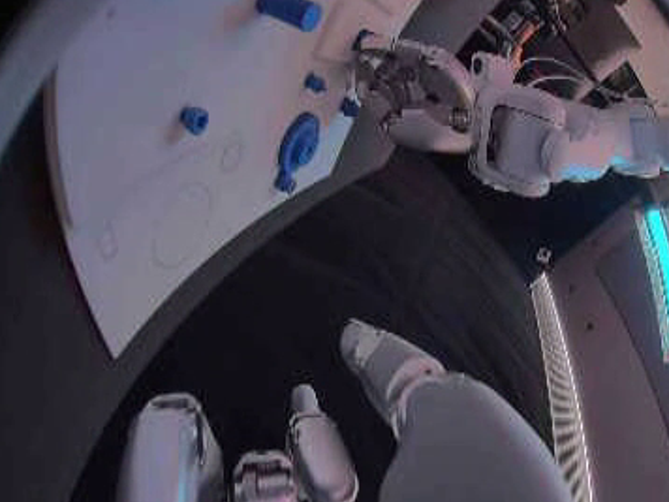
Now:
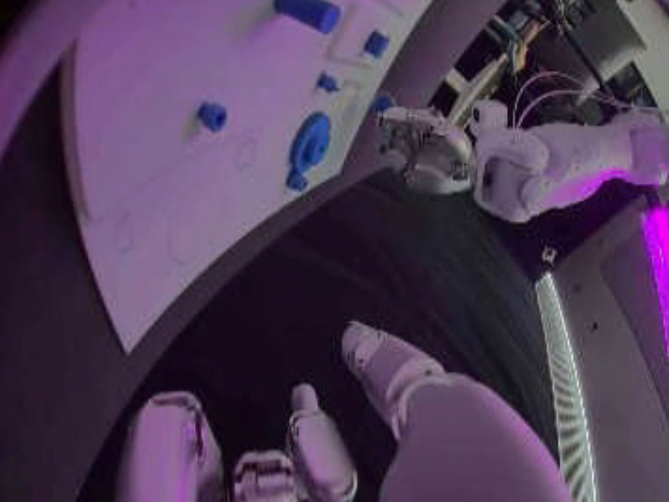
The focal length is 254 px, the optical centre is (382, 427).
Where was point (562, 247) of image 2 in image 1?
[557, 248]
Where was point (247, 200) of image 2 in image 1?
[234, 202]
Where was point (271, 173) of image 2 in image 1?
[258, 175]
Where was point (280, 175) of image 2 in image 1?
[268, 177]
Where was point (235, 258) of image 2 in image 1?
[225, 261]
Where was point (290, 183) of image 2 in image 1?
[278, 184]
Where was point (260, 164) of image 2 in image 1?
[247, 166]
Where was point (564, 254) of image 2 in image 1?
[559, 255]
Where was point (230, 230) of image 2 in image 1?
[217, 233]
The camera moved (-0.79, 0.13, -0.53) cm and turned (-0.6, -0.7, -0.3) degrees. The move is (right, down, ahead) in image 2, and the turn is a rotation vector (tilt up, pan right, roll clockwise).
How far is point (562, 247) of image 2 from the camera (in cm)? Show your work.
In image 1: (557, 248)
Lens distortion: too large to triangulate
Depth by eye: about 223.7 cm
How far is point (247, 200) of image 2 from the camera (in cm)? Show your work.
In image 1: (234, 202)
Lens distortion: too large to triangulate
Depth by eye: about 19.4 cm
